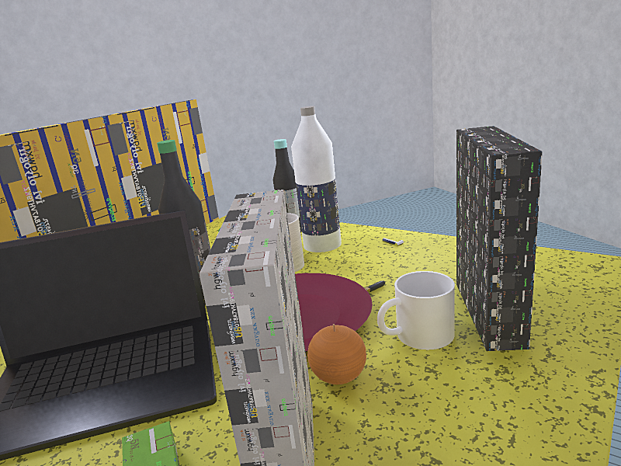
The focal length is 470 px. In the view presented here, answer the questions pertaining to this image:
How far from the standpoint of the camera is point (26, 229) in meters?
1.03

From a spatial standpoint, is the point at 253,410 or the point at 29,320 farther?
the point at 29,320

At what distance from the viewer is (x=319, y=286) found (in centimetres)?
87.1

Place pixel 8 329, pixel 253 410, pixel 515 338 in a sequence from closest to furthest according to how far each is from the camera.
pixel 253 410, pixel 515 338, pixel 8 329

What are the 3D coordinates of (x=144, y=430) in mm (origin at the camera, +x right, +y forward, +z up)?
(-187, 530, -223)

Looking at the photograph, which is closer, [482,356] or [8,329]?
[482,356]

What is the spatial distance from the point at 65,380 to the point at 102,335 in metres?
0.10

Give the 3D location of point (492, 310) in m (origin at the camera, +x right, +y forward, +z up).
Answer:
(0.245, 0.631, -0.104)

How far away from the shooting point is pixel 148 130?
4.114 ft

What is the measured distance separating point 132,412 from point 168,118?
905 mm

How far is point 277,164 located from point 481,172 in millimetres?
604

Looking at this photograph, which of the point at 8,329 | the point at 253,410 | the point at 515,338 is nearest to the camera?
the point at 253,410

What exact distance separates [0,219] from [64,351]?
1.348 ft

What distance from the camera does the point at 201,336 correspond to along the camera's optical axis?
2.462 ft

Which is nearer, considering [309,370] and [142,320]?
[309,370]

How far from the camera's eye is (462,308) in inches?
30.12

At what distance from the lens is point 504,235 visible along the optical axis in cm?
59.2

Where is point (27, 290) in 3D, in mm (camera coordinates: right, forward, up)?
(-435, 722, -89)

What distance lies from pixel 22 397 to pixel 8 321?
0.13m

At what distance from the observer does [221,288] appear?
32.2 cm

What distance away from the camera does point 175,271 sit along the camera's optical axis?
2.527 feet

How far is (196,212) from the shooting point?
2.704 ft

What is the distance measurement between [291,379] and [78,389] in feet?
1.46
